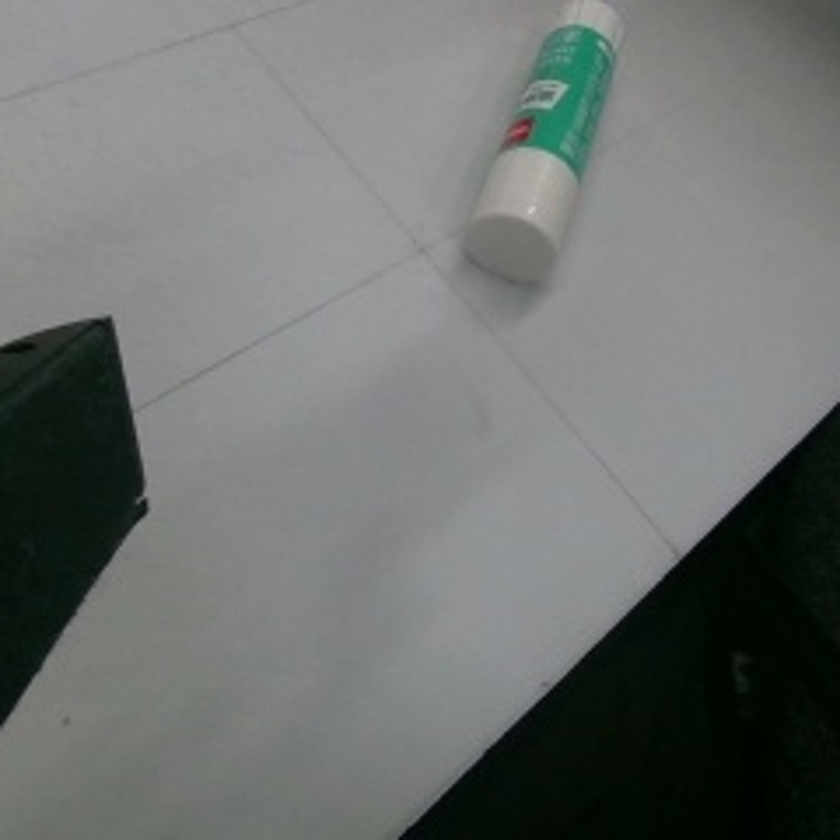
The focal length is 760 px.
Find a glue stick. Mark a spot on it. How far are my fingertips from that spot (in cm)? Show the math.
Where the fingertips would meet: at (485, 387), depth ≈ 10.8 cm
Glue stick: at (519, 218), depth ≈ 19.5 cm
Ahead = object depth - fingertip depth = 19.5 - 10.8 = 8.7 cm
Right of the fingertips ≈ 1.3 cm
Down from the fingertips ≈ -4.7 cm
Distance = √(ahead² + right² + down²) = √(8.7² + 1.3² + (-4.7)²) = 10.0 cm
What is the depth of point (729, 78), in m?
0.278
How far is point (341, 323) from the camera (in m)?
0.195
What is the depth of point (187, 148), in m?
0.204
